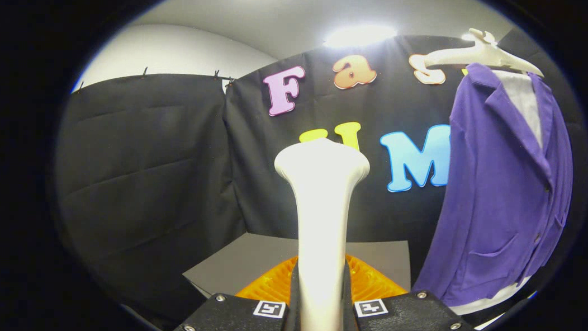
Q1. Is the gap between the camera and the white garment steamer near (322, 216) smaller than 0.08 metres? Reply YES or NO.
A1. NO

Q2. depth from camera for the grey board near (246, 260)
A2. I'd say 0.421 metres.

